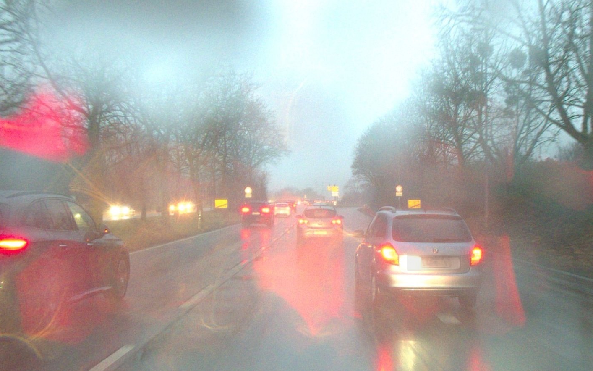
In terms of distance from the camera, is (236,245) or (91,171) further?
(236,245)

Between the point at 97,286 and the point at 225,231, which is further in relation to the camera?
the point at 225,231

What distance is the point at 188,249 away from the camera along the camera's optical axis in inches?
1979

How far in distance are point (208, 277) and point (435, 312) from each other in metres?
42.3

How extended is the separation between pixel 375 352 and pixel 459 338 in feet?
3.80

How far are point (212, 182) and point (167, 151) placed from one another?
9524 millimetres

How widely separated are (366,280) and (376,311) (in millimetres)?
449

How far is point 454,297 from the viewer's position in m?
9.13

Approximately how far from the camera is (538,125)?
1326 inches

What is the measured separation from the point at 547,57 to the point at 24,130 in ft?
76.7

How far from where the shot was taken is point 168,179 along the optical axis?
41932 millimetres

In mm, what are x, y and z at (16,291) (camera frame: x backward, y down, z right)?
(-6960, 1015, -2797)

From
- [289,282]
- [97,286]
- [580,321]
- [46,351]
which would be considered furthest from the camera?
[289,282]

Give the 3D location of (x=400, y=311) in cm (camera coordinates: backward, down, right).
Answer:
(-913, 164, 143)

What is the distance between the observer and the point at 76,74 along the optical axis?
2511cm

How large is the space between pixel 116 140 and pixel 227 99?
10930mm

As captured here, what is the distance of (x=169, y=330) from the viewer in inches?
321

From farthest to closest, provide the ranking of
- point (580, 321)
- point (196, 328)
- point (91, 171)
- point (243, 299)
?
point (243, 299), point (91, 171), point (580, 321), point (196, 328)

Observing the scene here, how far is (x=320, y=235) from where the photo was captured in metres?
24.7

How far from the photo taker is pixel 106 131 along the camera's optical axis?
32.7m

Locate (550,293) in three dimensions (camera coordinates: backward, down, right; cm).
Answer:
(-898, 140, 345)

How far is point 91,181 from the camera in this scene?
98.0 ft

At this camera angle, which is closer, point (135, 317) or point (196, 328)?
point (196, 328)
